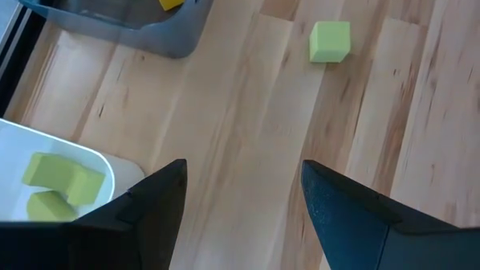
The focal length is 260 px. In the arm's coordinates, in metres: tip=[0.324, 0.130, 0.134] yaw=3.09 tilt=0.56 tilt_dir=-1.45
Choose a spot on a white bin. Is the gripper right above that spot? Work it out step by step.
White bin: at (2, 142)
Going straight down, the gripper lands at: (252, 177)
Gap right in the image ≈ -0.265 m
Gap up in the image ≈ 0.036 m
Image right, in the arm's axes = (cos(yaw), sin(yaw)) = (cos(3.09), sin(3.09)) = (-0.999, 0.052)
Image up, in the arm's axes = (-sin(yaw), cos(yaw)) = (-0.052, -0.999)
Move = gap right * image right + gap up * image up = -0.265 * (-0.999, 0.052) + 0.036 * (-0.052, -0.999) = (0.263, -0.050) m
Target = tip + move = (0.324, 0.130) + (0.263, -0.050) = (0.587, 0.080) m
Length of the move = sqrt(0.263^2 + (-0.050)^2) = 0.268 m
Lined up (within 0.02 m)? 0.268 >= 0.02, so no
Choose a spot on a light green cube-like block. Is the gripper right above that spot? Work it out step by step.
Light green cube-like block: at (331, 39)
Going straight down, the gripper lands at: (252, 177)
Gap right in the image ≈ 0.076 m
Gap up in the image ≈ 0.125 m
Image right, in the arm's axes = (cos(yaw), sin(yaw)) = (cos(3.09), sin(3.09)) = (-0.999, 0.052)
Image up, in the arm's axes = (-sin(yaw), cos(yaw)) = (-0.052, -0.999)
Move = gap right * image right + gap up * image up = 0.076 * (-0.999, 0.052) + 0.125 * (-0.052, -0.999) = (-0.082, -0.121) m
Target = tip + move = (0.324, 0.130) + (-0.082, -0.121) = (0.242, 0.009) m
Length of the move = sqrt((-0.082)^2 + (-0.121)^2) = 0.146 m
Lined up (within 0.02 m)? 0.146 >= 0.02, so no
